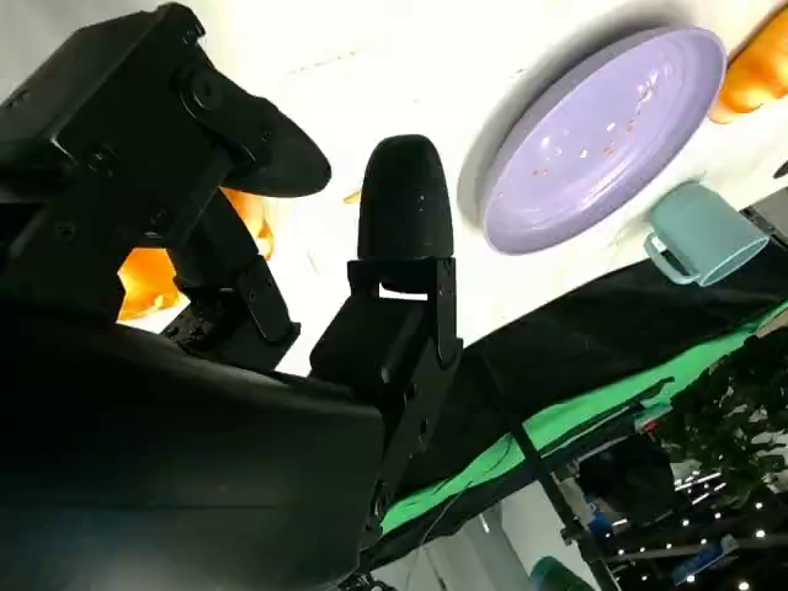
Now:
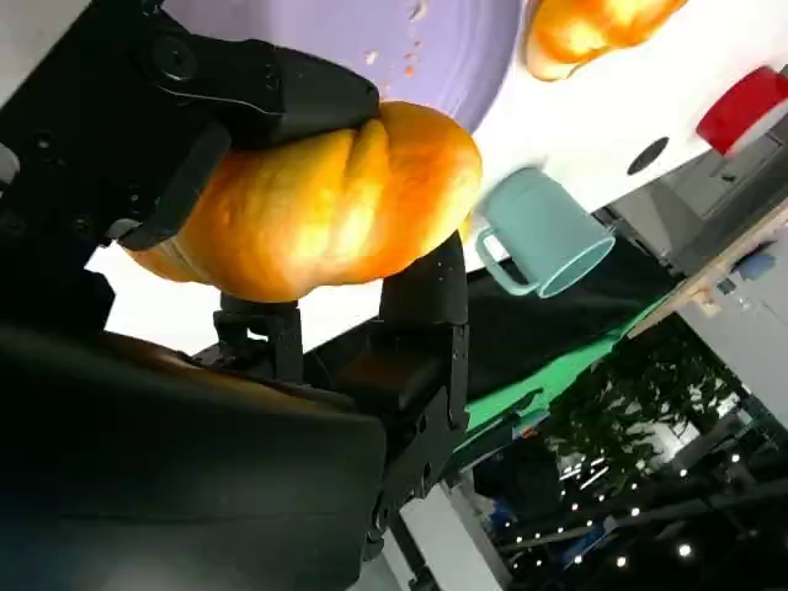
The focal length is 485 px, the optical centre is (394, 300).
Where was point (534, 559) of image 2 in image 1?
[640, 574]
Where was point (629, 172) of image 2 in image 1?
[775, 176]
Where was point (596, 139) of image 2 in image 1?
[749, 155]
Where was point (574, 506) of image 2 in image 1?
[684, 522]
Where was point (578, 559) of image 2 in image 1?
[690, 578]
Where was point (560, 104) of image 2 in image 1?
[724, 133]
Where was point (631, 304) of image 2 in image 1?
[769, 299]
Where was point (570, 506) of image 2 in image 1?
[680, 521]
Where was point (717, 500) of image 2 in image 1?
out of view
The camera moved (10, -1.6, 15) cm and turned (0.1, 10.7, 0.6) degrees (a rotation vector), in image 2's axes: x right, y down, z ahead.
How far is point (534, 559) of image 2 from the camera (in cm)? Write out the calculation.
In image 1: (640, 574)
Lens distortion: small
Without the rotation = (640, 574) rotated by (-0.1, -10.7, -0.6) degrees = (538, 553)
Shift in y = 553 - 559 = -6 px, too small to triangulate
Depth ≈ 580.4 cm
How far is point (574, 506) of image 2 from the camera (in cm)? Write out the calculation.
In image 1: (684, 522)
Lens distortion: small
Without the rotation = (684, 522) rotated by (-0.1, -10.7, -0.6) degrees = (574, 502)
Shift in y = 502 - 506 = -4 px, too small to triangulate
Depth ≈ 577.6 cm
